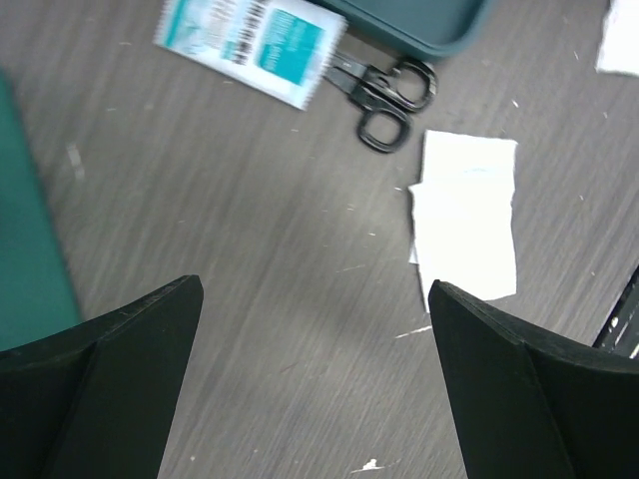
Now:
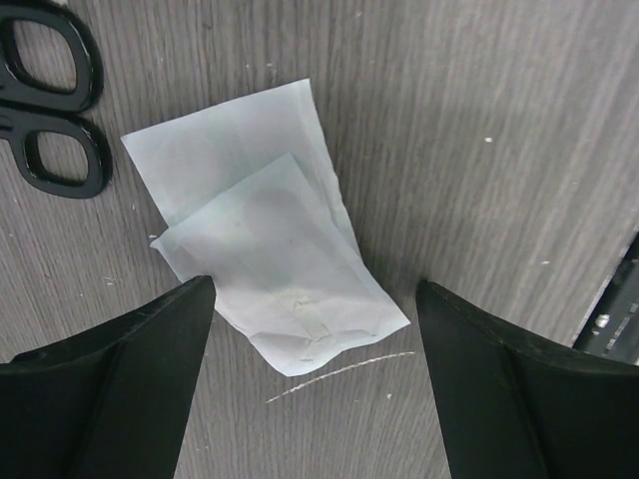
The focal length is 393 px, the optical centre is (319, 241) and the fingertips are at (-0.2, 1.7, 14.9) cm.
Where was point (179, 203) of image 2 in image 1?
[432, 173]
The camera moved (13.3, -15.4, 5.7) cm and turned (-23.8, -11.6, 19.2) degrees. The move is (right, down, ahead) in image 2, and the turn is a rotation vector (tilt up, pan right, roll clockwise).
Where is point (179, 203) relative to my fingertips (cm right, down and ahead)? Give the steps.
Same point in image 1: (432, 173)
Lens distortion: small
Without the rotation = (432, 173) rotated by (23.8, 11.6, -19.2) degrees = (489, -98)
Parallax in x = 489 − 179 = 310 px
Pixels from centre = 489 − 319 = 170 px
Depth = (focal length × move right − pixels from centre × move ahead) ÷ parallax = (393 × 13.3 − 170 × 5.7) ÷ 310 = (5226.9 − 969) ÷ 310 = 4257.9 ÷ 310 = 13.7 cm
Right of the camera = (x − centre x) × depth ÷ focal length = (179 − 319) × 13.7 ÷ 393 = -4.9 cm
Down from the camera = (y − centre y) × depth ÷ focal length = (203 − 241) × 13.7 ÷ 393 = -1.3 cm
Offset = (right, down, depth) − fingertips = (-4.9, -1.3, 13.7) − (-0.2, 1.7, 14.9) = (-4.7, -3.0, -1.2) cm
Between the fingers? no
